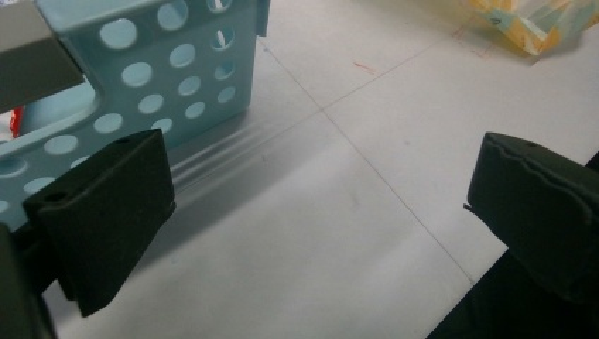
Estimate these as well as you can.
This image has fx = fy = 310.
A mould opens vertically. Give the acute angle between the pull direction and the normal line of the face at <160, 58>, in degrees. 85
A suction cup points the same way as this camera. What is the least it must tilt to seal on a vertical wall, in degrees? 64
